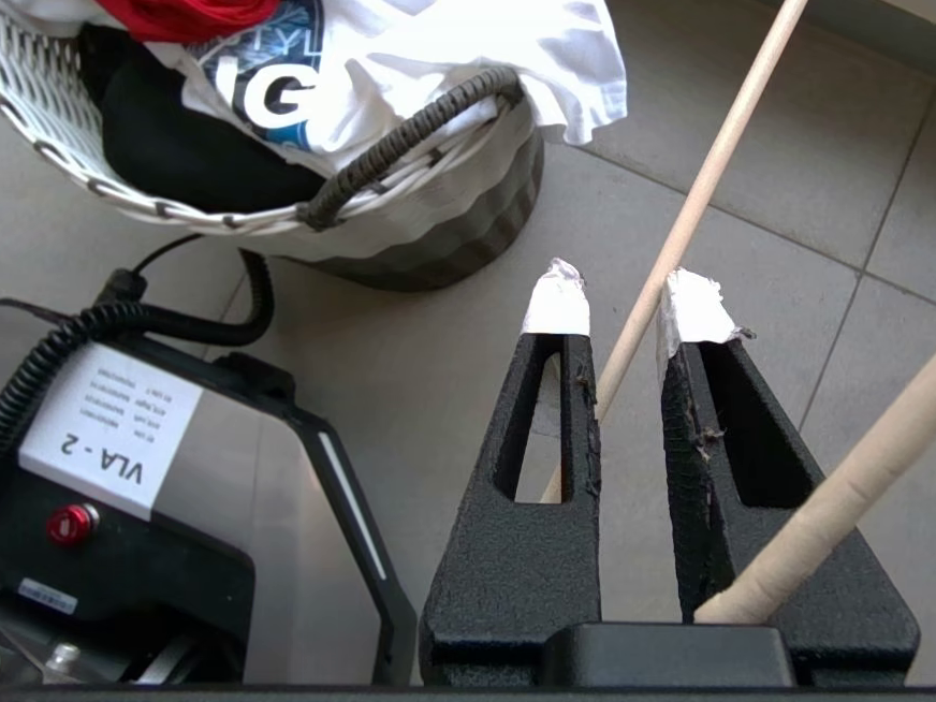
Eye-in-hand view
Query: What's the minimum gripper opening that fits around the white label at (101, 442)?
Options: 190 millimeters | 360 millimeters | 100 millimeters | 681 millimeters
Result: 100 millimeters
